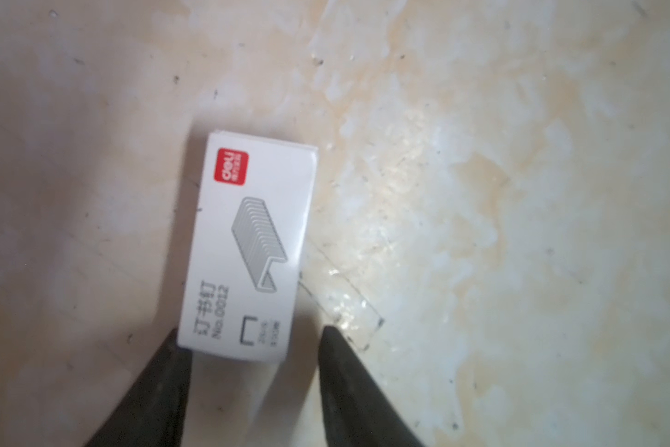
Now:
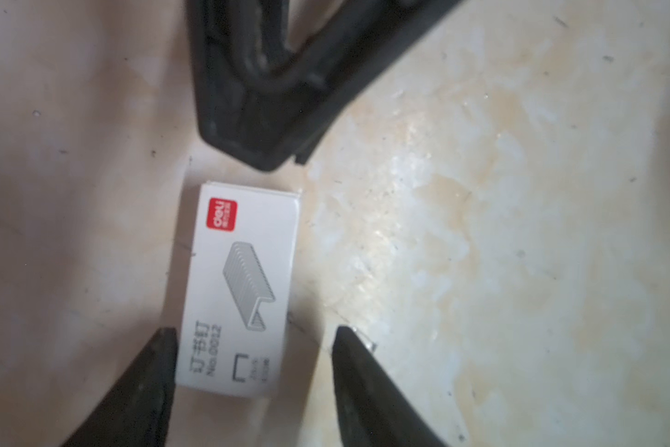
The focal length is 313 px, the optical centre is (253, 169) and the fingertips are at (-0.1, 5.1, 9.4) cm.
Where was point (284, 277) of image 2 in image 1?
[296, 238]
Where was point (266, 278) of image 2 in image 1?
[278, 237]
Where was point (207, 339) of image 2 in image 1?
[213, 300]
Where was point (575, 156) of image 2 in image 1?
[625, 158]
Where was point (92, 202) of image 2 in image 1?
[103, 121]
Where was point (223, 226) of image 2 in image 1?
[232, 179]
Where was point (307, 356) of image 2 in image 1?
[315, 324]
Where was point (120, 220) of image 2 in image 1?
[131, 146]
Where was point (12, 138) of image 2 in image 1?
[23, 36]
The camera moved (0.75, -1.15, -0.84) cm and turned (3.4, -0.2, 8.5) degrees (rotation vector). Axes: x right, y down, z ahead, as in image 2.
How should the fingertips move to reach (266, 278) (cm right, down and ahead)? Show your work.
In image 1: (278, 237)
Lens distortion: small, but non-square pixels can throw off triangulation
Depth by eye ≈ 9.2 cm
Right of the camera ≈ 0.4 cm
Down from the camera ≈ 3.0 cm
Offset = (right, down, depth) - fingertips = (0.4, 3.0, 9.2) - (-0.1, 5.1, 9.4) = (0.5, -2.1, -0.2) cm
Between the fingers? no
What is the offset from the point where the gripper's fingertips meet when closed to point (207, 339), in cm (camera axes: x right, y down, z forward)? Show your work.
In image 1: (213, 300)
Lens distortion: small, but non-square pixels can throw off triangulation
Depth by eye ≈ 9.2 cm
Right of the camera ≈ -1.4 cm
Down from the camera ≈ 4.7 cm
Offset = (right, down, depth) - fingertips = (-1.4, 4.7, 9.2) - (-0.1, 5.1, 9.4) = (-1.3, -0.4, -0.2) cm
Between the fingers? yes
